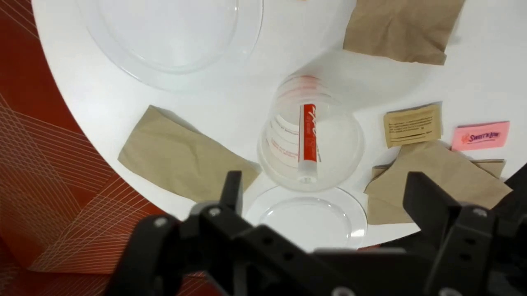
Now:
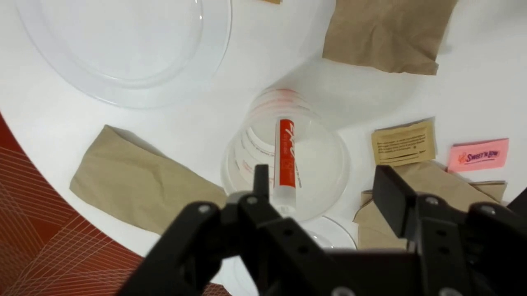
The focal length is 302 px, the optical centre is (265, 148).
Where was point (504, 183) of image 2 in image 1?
[503, 161]
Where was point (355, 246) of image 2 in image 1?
[365, 215]
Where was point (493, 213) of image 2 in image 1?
on the gripper
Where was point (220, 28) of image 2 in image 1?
[253, 21]
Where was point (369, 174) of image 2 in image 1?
[380, 151]
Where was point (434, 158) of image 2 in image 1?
[439, 138]
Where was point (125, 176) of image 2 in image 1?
[166, 149]
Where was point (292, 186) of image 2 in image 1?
[314, 160]
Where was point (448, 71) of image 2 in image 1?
[456, 60]
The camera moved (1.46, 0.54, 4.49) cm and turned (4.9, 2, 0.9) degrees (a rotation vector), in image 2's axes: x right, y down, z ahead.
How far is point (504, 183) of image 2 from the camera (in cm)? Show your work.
Same point in image 1: (503, 161)
Lens distortion: small
Without the rotation = (503, 161) rotated by (-4.9, -2, -0.9) degrees = (488, 183)
Disparity in x = 488 − 504 = -16 px
Pixels from centre = 488 − 265 = 223 px
Depth = (focal length × move right − pixels from centre × move ahead) / disparity = (302 × 1.46 − 223 × 4.49) / (-16) = (440.92 − 1001.27) / (-16) = -560.35 / (-16) = 35.0 cm
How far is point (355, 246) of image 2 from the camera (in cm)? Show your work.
Same point in image 1: (365, 215)
Lens distortion: small
Without the rotation = (365, 215) rotated by (-4.9, -2, -0.9) degrees = (357, 240)
Disparity in y = 240 − 246 = -6 px, too small to triangulate
Estimated depth ≈ 38.7 cm
